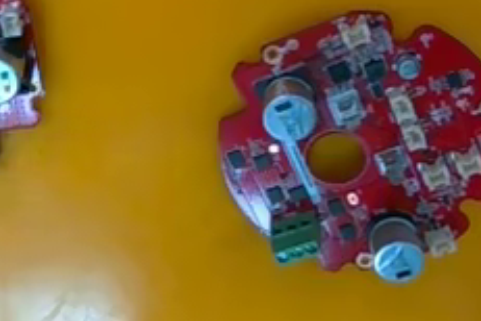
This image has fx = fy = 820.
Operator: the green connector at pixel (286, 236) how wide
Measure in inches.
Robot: 0.6 inches
